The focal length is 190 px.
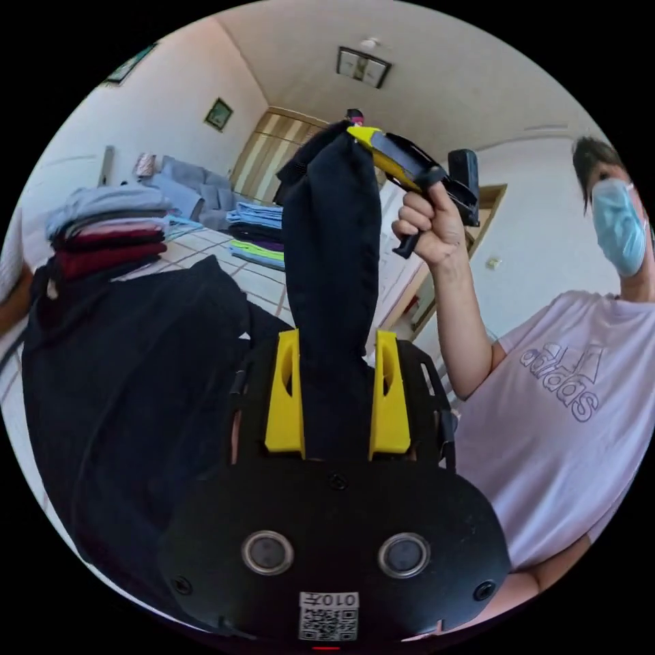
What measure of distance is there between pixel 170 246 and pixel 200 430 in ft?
3.039

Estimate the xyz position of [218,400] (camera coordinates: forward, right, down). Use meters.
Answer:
(0.307, -0.205, 0.121)

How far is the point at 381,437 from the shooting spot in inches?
2.54

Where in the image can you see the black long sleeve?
(123, 382)

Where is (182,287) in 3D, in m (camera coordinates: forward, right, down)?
(0.449, -0.427, -0.135)

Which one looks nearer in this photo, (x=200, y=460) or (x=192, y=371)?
(x=200, y=460)

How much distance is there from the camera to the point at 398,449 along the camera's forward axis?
6.0 centimetres

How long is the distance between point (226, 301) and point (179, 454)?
0.439 m

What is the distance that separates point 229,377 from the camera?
0.358 meters

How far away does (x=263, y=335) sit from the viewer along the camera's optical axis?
0.506 m

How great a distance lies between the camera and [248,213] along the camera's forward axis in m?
0.856

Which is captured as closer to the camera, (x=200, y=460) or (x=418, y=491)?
(x=418, y=491)

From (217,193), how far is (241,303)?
11.707ft

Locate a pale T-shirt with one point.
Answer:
(566, 422)

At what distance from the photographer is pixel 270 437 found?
6.4cm

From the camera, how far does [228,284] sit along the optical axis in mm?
579

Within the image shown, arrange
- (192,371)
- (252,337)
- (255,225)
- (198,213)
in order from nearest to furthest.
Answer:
(192,371) < (252,337) < (255,225) < (198,213)

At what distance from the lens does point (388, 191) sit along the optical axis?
220.7cm

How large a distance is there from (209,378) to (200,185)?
137.88 inches
